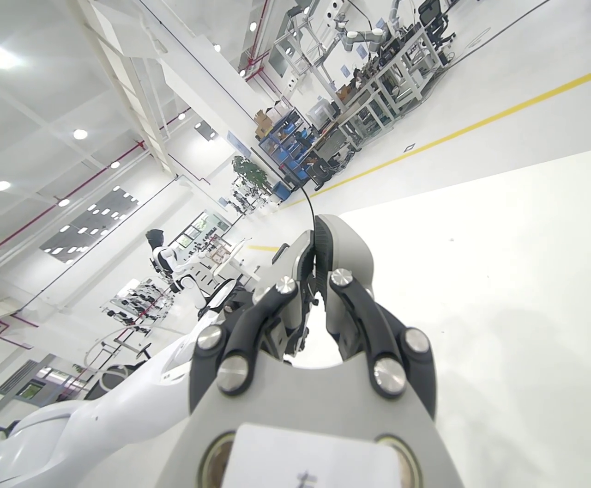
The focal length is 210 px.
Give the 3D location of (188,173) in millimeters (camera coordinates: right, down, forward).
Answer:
(-3971, -1735, 6508)

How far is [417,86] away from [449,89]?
630 mm

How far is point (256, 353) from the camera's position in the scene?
6.8cm

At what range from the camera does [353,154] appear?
4177mm

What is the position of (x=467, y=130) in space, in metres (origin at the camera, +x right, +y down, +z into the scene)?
(1.447, -0.916, 1.932)

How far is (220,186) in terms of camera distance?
6.68m

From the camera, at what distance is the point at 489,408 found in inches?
8.87

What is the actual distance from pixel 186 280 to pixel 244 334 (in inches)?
124.47

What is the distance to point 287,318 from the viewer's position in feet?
0.29

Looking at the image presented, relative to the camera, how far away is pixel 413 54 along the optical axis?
3.65 m

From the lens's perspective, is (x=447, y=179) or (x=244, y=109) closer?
(x=447, y=179)

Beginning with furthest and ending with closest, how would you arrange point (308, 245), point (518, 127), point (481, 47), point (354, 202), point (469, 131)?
point (481, 47) > point (354, 202) > point (469, 131) > point (518, 127) > point (308, 245)

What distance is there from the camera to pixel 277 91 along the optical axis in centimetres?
643.2

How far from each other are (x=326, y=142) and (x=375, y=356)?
14.660 feet

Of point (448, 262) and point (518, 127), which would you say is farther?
point (518, 127)

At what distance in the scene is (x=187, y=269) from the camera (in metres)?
2.72

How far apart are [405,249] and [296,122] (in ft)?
16.56
